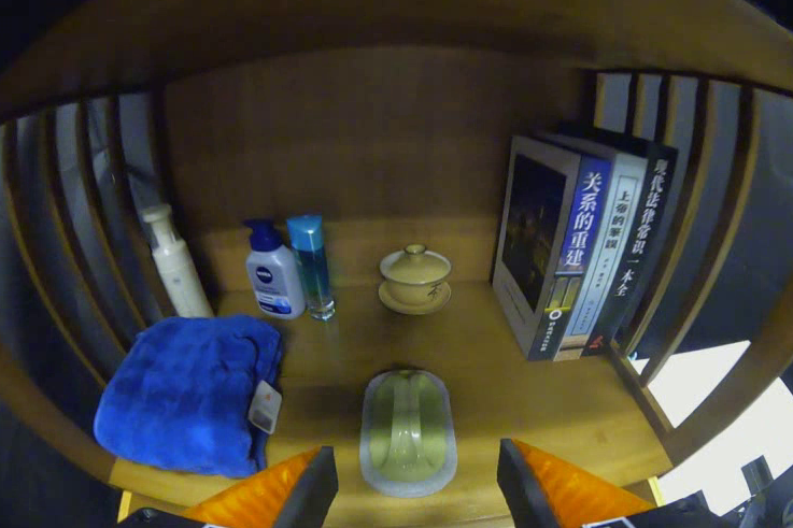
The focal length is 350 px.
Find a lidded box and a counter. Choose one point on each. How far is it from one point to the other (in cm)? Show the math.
Lidded box: pixel (409, 433), depth ≈ 23.3 cm
Counter: pixel (558, 408), depth ≈ 31.5 cm
Gap across the image ≈ 14.4 cm
Depth gap = 31.5 - 23.3 = 8.2 cm
Distance = √(gap across the image² + depth gap²) = √(14.4² + 8.2²) = 16.6 cm
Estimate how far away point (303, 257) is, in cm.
36.8
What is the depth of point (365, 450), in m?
0.254
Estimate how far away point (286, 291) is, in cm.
39.6
